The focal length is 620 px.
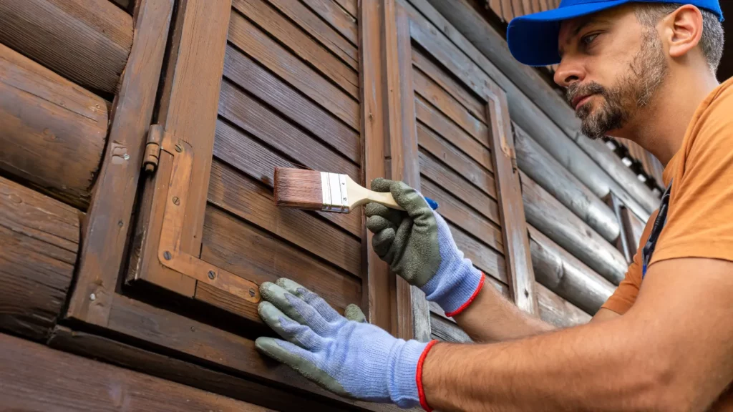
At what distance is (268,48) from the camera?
82.6 inches

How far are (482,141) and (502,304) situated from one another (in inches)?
51.6

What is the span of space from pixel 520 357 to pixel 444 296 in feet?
2.22

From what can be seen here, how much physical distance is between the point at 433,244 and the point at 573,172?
282 cm

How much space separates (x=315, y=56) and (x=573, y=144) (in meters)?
2.79

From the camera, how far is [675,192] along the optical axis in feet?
5.06

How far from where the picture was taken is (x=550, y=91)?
4254 millimetres

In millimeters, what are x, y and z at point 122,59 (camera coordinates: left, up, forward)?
(631, 381, 1602)

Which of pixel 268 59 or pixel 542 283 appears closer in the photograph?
pixel 268 59

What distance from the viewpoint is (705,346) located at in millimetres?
1268

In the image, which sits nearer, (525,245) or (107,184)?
(107,184)

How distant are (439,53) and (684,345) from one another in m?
2.23

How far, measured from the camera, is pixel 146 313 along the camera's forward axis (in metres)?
1.37

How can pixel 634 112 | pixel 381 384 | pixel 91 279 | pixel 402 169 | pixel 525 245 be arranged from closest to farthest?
1. pixel 91 279
2. pixel 381 384
3. pixel 634 112
4. pixel 402 169
5. pixel 525 245

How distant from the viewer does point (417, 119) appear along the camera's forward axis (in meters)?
2.79

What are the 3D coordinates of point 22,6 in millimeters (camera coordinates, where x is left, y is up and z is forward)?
(788, 458, 1416)

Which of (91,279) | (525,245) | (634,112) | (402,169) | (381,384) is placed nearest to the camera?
(91,279)

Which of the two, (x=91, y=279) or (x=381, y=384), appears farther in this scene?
(x=381, y=384)

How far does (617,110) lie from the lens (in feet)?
6.73

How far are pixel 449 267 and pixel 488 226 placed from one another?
0.94 meters

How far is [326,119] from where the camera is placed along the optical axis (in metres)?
2.21

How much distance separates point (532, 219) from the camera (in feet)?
11.8

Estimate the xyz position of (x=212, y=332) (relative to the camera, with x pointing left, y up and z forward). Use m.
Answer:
(0.37, -0.31, 1.50)
